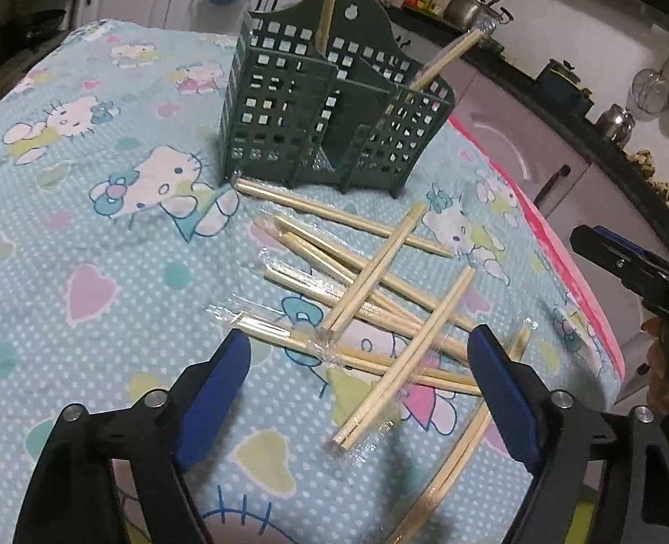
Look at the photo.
### Does this frame include the cloth?
Yes.

